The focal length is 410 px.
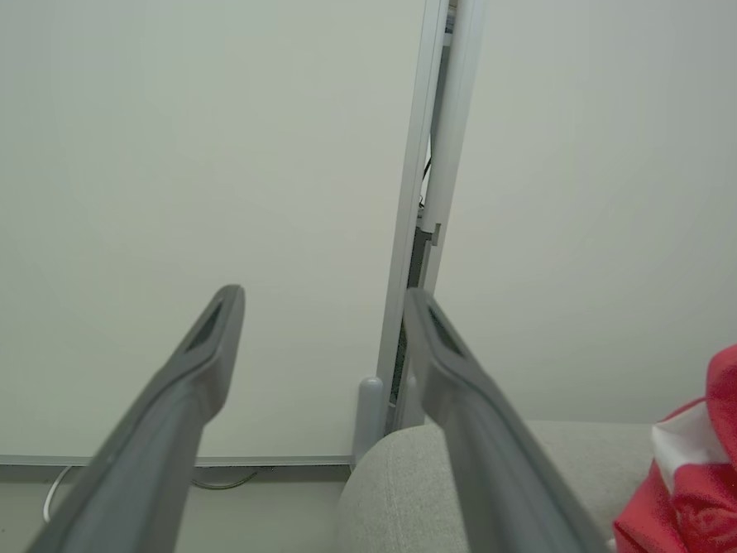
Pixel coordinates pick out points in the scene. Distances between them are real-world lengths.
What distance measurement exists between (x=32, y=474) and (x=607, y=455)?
34.95 inches

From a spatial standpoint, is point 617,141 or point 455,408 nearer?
point 455,408

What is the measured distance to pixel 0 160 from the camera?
0.457 meters

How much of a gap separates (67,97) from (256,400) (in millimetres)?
497

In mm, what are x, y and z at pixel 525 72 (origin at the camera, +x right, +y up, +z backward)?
(205, 268, -548)

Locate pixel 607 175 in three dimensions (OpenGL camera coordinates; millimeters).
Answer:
(347, 148, -620)

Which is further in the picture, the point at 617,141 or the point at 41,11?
the point at 617,141

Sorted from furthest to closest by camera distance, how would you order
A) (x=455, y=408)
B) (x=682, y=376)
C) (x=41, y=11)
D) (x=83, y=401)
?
(x=682, y=376) > (x=83, y=401) > (x=41, y=11) > (x=455, y=408)

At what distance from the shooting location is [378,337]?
648mm

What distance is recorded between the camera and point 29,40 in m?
0.424

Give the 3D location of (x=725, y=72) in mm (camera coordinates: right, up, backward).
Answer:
(504, 289, -596)

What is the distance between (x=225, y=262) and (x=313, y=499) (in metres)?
0.458

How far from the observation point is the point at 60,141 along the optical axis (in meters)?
0.466

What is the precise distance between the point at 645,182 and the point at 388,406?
1.746ft

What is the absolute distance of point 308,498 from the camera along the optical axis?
712 millimetres

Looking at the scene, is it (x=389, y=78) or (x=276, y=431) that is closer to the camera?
(x=389, y=78)

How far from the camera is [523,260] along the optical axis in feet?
2.121

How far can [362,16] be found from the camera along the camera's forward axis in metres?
0.490

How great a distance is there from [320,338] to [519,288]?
32.2 cm

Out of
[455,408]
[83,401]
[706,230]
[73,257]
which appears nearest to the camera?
[455,408]

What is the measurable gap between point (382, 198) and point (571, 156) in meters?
0.277

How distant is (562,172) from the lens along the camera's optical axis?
1.989 ft

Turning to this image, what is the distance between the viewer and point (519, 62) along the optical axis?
1.780 feet
